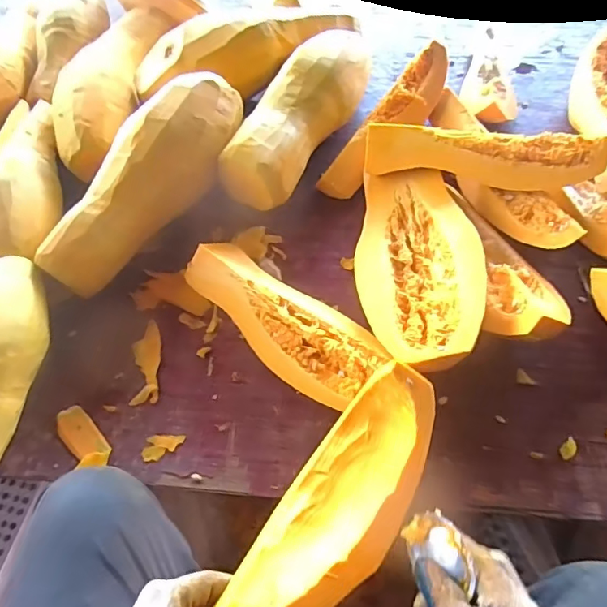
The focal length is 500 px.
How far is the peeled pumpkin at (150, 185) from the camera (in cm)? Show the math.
Opposite edges: (220, 76), (73, 291)
True span ≈ 35.6 cm
Span in the image = √((220 - 73)² + (291 - 76)²) = 260 px
Depth = focal length × true span / span in the image = 500 × 35.6 / 260 = 68.5 cm
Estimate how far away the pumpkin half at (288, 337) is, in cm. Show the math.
Opposite edges: (186, 267), (366, 381)
True span ≈ 26.1 cm
Span in the image = √((366 - 186)² + (381 - 267)²) = 213 px
Depth = focal length × true span / span in the image = 500 × 26.1 / 213 = 61.3 cm
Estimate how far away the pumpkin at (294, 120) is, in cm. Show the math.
Opposite edges: (357, 33), (238, 202)
True span ≈ 30.6 cm
Span in the image = √((357 - 238)² + (202 - 33)²) = 207 px
Depth = focal length × true span / span in the image = 500 × 30.6 / 207 = 73.9 cm
